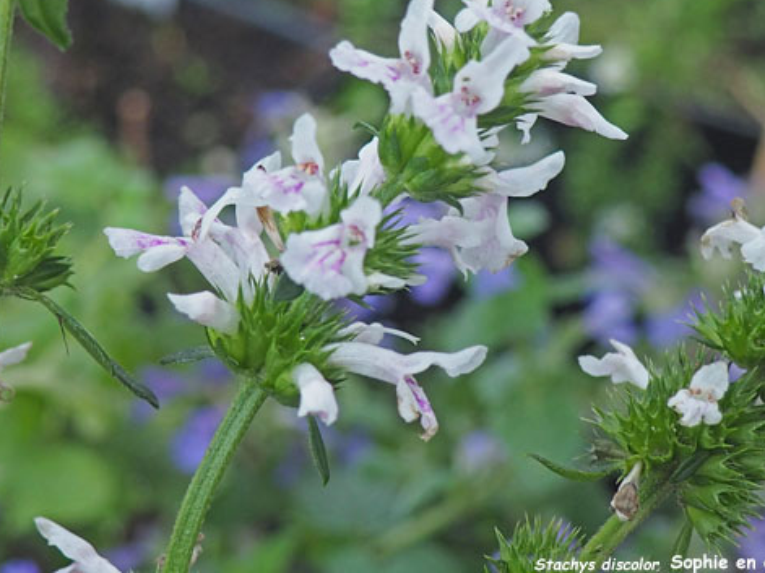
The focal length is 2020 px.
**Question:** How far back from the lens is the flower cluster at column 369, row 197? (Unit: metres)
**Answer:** roughly 0.209 m

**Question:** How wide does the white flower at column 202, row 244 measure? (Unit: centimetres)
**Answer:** roughly 0.8 cm

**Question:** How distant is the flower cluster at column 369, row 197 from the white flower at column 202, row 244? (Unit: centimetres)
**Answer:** roughly 2.7 cm

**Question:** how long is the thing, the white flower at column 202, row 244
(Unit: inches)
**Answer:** roughly 0.7 in

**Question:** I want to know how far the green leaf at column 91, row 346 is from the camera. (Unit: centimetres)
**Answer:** roughly 22.1 cm

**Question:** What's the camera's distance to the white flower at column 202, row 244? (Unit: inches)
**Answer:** roughly 8.9 in

